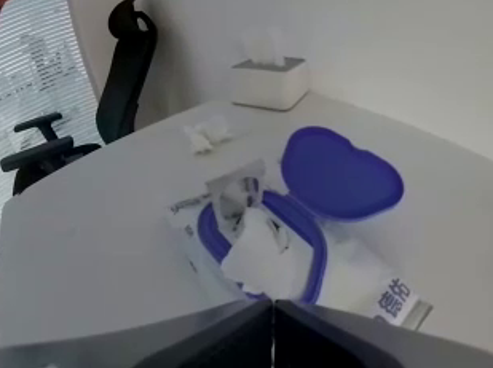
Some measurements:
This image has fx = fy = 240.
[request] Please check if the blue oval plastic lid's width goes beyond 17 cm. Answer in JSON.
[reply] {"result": false}
